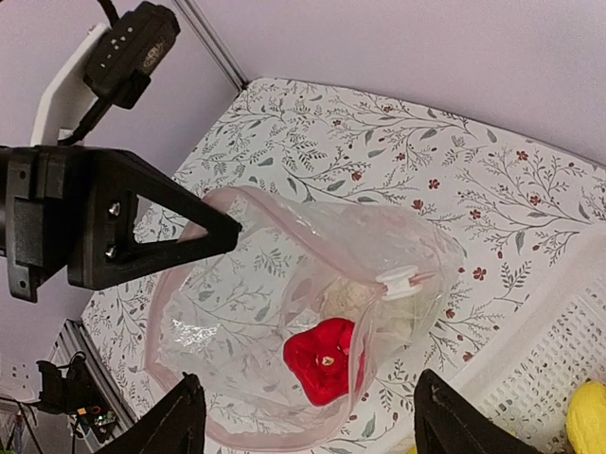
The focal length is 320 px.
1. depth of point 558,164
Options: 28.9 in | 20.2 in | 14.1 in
14.1 in
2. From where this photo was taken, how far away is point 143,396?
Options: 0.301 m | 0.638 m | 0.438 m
0.438 m
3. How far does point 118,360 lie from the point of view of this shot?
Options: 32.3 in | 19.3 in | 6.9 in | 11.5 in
19.3 in
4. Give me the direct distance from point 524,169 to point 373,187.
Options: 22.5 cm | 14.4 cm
22.5 cm
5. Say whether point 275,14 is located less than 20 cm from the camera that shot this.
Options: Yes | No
No
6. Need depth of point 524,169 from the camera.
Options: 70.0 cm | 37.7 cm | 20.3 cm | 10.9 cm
37.7 cm
